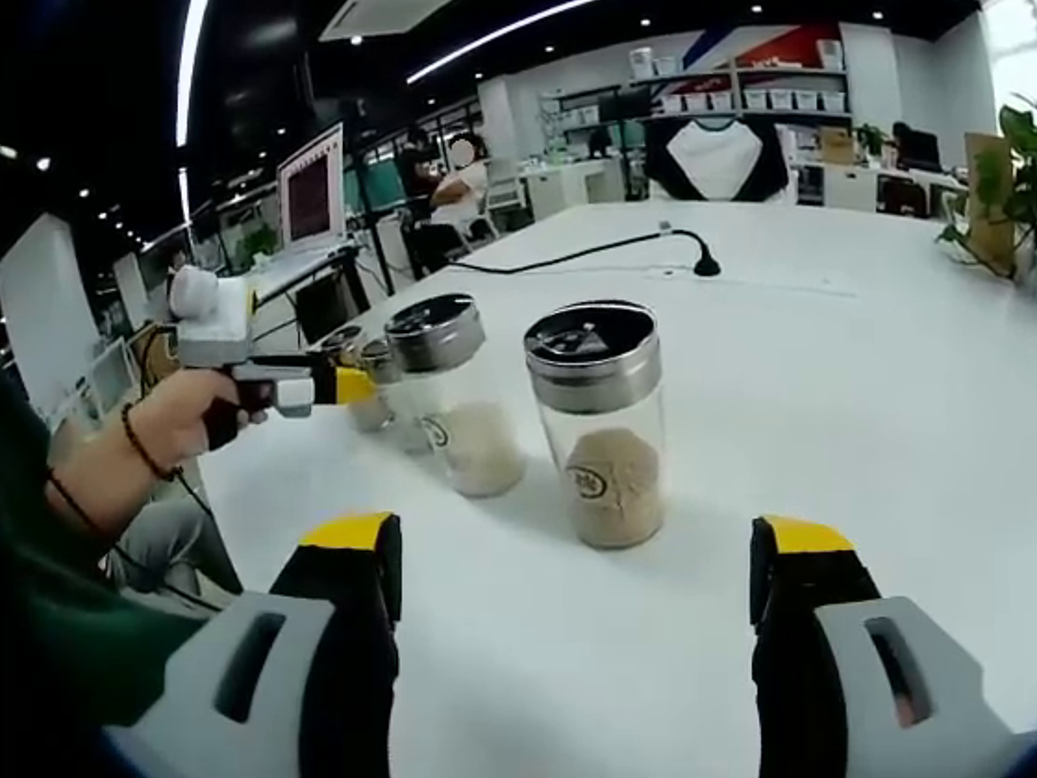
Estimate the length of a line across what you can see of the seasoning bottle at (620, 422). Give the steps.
Real span ≈ 4.8 cm
Edges: (546, 432), (662, 417)
Span in pixels = sqrt((662 - 546)^2 + (432 - 417)^2) = 117 px
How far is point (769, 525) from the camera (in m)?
0.096
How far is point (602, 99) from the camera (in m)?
3.472
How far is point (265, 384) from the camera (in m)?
0.218
